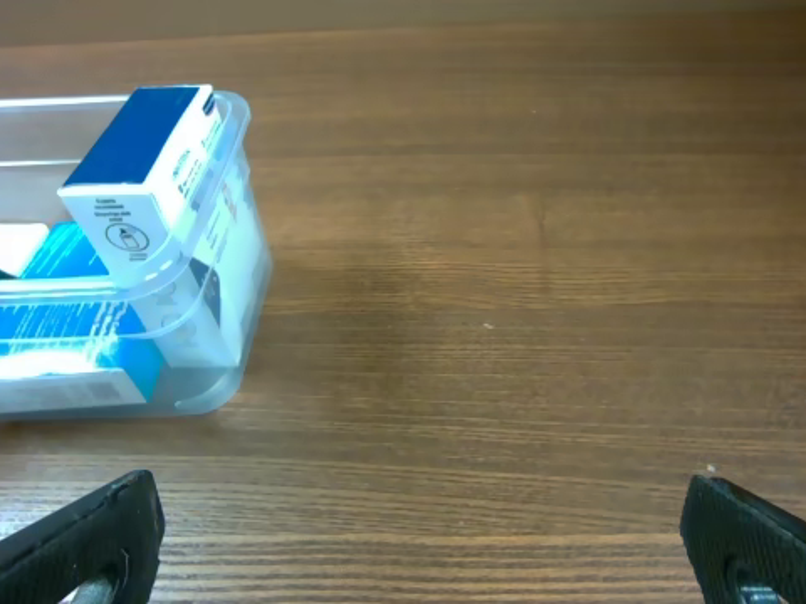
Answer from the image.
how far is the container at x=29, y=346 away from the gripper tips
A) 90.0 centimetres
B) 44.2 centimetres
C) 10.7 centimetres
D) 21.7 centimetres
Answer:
D
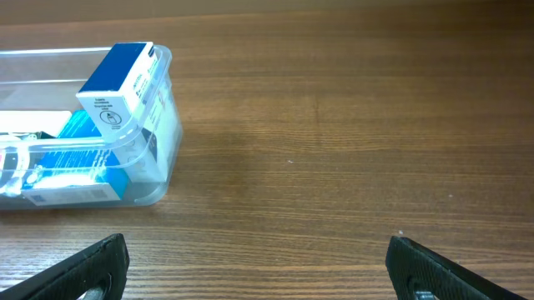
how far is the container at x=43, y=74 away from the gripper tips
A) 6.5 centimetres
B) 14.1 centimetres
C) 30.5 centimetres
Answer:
C
